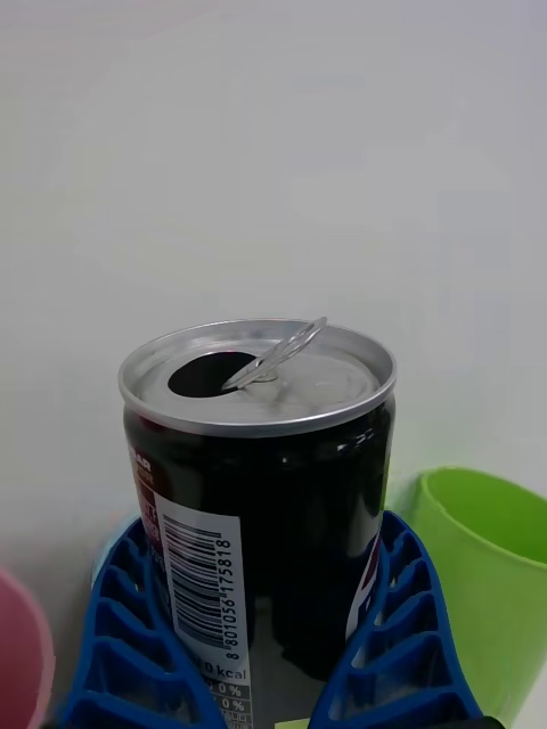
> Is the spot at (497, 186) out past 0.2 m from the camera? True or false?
True.
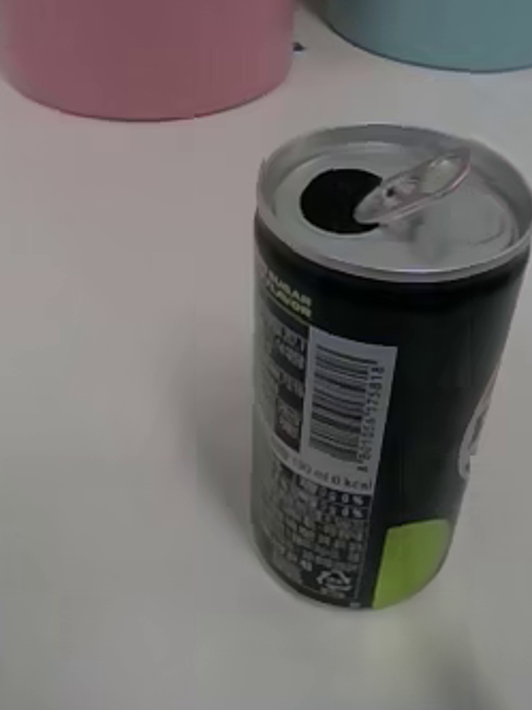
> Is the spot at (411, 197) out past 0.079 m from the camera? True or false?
True.
